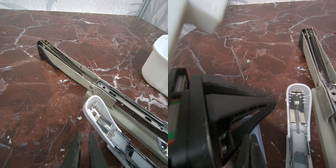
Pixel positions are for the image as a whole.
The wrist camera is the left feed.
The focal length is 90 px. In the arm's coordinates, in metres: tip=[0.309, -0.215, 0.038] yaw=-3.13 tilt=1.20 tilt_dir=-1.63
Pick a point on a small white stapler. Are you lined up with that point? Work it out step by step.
Small white stapler: at (101, 120)
Going straight down, the gripper lands at: (79, 145)
Offset right in the image: about 0.023 m
Offset up in the image: about 0.022 m
Image right, in the arm's axes = (cos(yaw), sin(yaw)) = (cos(-3.13), sin(-3.13)) = (-1.000, -0.012)
Image up, in the arm's axes = (-sin(yaw), cos(yaw)) = (0.012, -1.000)
Move = offset right * image right + offset up * image up = 0.023 * (-1.000, -0.012) + 0.022 * (0.012, -1.000) = (-0.023, -0.022) m
Target = tip + move = (0.309, -0.215) + (-0.023, -0.022) = (0.286, -0.237) m
Length of the move = sqrt((-0.023)^2 + (-0.022)^2) = 0.032 m
Lined up (within 0.02 m)? 0.032 >= 0.02, so no
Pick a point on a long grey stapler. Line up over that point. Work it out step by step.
Long grey stapler: at (78, 68)
Going straight down, the gripper lands at: (79, 145)
Offset right in the image: about -0.008 m
Offset up in the image: about 0.106 m
Image right, in the arm's axes = (cos(yaw), sin(yaw)) = (cos(-3.13), sin(-3.13)) = (-1.000, -0.012)
Image up, in the arm's axes = (-sin(yaw), cos(yaw)) = (0.012, -1.000)
Move = offset right * image right + offset up * image up = -0.008 * (-1.000, -0.012) + 0.106 * (0.012, -1.000) = (0.009, -0.106) m
Target = tip + move = (0.309, -0.215) + (0.009, -0.106) = (0.318, -0.321) m
Length of the move = sqrt(0.009^2 + (-0.106)^2) = 0.106 m
Lined up before the move (within 0.02 m)? 0.106 >= 0.02, so no
